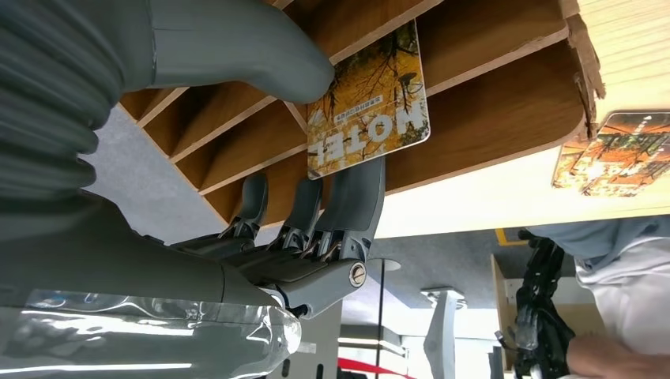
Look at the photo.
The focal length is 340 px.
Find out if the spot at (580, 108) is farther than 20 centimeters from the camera no
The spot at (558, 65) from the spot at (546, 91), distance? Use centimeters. 1.0 centimeters
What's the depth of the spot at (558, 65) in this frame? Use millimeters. 118 millimeters
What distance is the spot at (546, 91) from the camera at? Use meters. 0.117 meters
